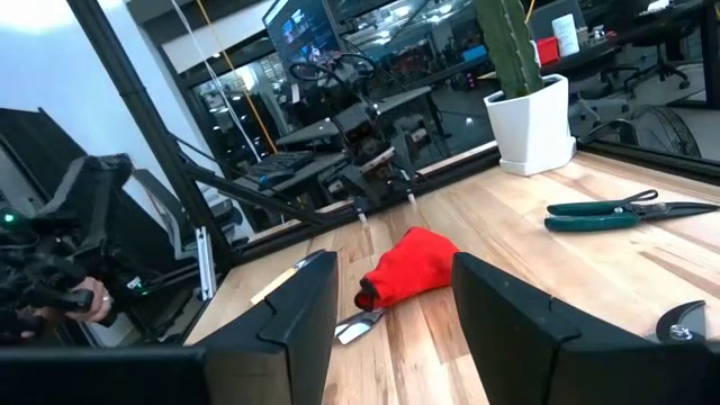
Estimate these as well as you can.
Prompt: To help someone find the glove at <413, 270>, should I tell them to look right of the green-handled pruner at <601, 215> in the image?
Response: No.

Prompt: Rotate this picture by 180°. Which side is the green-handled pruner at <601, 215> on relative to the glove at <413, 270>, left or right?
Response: Left.

